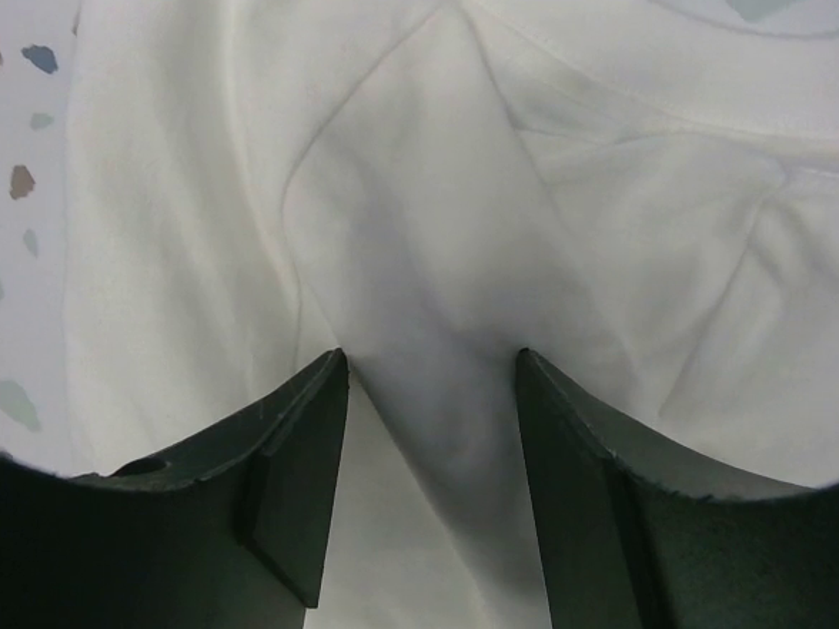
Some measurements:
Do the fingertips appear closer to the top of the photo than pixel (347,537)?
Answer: Yes.
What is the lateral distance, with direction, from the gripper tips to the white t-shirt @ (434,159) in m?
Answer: Right 0.001m.
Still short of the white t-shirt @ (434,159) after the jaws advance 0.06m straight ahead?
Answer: No.
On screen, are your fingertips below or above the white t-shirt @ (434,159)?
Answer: Below.
